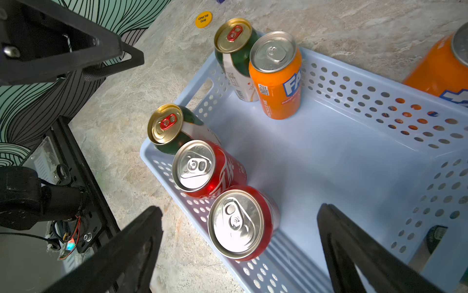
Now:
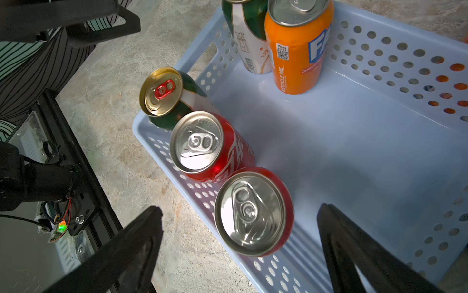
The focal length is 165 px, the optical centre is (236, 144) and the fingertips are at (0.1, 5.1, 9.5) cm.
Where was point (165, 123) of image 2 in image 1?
[168, 149]
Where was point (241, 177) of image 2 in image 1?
[229, 194]
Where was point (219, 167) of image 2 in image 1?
[212, 186]
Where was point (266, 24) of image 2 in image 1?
[250, 69]
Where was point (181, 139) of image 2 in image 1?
[182, 163]
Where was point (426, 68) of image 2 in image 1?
[379, 100]
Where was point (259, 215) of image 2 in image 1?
[243, 225]
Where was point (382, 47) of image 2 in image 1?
[344, 83]
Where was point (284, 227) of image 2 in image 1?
[263, 235]
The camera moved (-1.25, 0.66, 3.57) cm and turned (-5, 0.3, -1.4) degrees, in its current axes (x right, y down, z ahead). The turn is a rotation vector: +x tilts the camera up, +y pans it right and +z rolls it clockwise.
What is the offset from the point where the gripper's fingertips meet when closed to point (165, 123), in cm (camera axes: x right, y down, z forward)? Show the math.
Same point in image 1: (168, 149)
Lens distortion: small, but non-square pixels can throw off triangulation
Estimated depth ≈ 18.3 cm
Right of the camera = (x - centre x) * depth / focal length = (165 - 236) * 18.3 / 165 = -7.9 cm
Down from the camera = (y - centre y) * depth / focal length = (123 - 144) * 18.3 / 165 = -2.3 cm
Offset = (right, down, depth) - fingertips = (-7.9, -2.3, 18.3) - (0.1, 5.1, 9.5) = (-8.0, -7.4, 8.8) cm
Between the fingers? no
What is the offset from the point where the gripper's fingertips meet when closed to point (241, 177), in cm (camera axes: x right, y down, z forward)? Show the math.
Same point in image 1: (229, 194)
Lens distortion: small, but non-square pixels can throw off triangulation
Estimated depth ≈ 13.5 cm
Right of the camera ≈ 0.4 cm
Down from the camera ≈ 2.5 cm
Offset = (right, down, depth) - fingertips = (0.4, 2.5, 13.5) - (0.1, 5.1, 9.5) = (0.3, -2.6, 4.0) cm
Between the fingers? no
